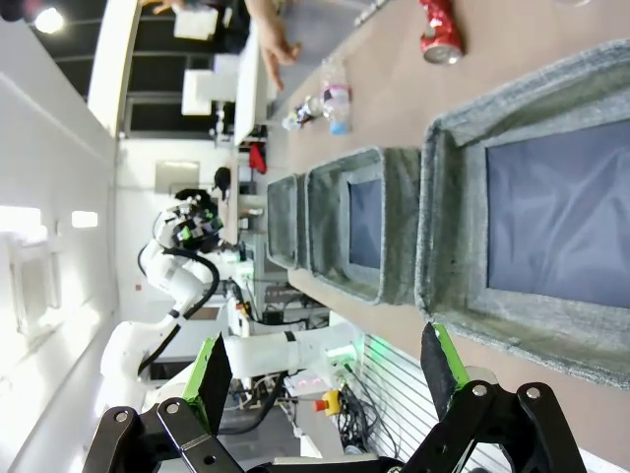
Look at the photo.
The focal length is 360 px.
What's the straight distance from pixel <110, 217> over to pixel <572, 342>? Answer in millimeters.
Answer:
5550 mm
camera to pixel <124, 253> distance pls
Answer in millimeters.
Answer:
5016 mm
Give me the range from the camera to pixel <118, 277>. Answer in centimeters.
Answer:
496.7 cm
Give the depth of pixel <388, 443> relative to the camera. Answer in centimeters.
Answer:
82.4 cm
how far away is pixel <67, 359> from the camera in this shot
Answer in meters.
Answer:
2.714 m
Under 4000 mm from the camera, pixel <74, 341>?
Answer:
yes
